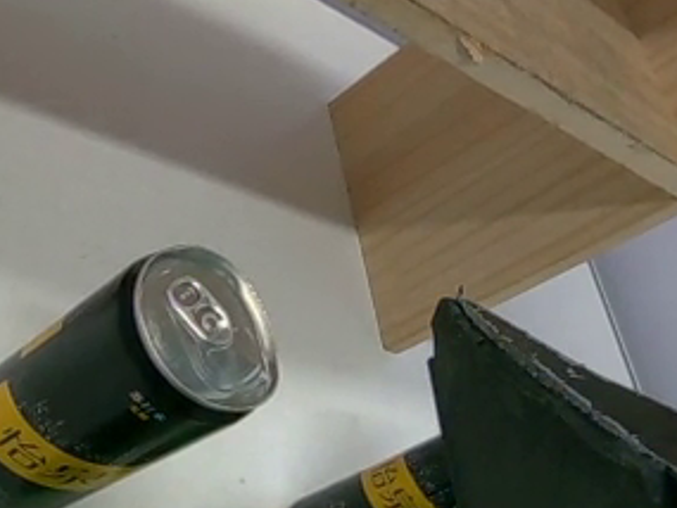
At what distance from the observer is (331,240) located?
0.616 m

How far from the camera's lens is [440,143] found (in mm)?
624

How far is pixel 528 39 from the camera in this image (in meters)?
0.401

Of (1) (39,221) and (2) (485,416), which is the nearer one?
(2) (485,416)

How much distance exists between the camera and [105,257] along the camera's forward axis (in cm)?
45.9

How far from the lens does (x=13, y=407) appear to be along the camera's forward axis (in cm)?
29.4

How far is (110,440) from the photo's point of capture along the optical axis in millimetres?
279

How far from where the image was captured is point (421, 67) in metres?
0.649

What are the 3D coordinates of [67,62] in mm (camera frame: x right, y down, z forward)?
(-151, -107, 501)

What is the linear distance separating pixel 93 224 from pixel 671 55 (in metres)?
0.318

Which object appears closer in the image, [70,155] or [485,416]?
[485,416]

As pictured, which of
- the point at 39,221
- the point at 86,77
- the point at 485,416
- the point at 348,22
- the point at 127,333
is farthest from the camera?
the point at 348,22

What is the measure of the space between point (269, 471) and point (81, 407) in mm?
219

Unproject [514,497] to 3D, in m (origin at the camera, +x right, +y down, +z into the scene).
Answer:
(0.020, 0.029, 0.116)

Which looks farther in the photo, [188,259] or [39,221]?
[39,221]

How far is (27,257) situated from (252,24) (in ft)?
1.011

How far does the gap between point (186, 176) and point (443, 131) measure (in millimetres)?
183

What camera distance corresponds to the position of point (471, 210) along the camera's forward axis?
59.9 cm

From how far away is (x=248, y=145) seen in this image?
594 millimetres

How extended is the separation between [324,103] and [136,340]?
453 mm

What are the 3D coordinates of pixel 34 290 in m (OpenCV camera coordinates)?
(-0.140, 0.017, 0.417)

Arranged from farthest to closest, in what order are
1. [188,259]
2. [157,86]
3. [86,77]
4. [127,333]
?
[157,86], [86,77], [188,259], [127,333]

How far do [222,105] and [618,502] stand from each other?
52.8cm
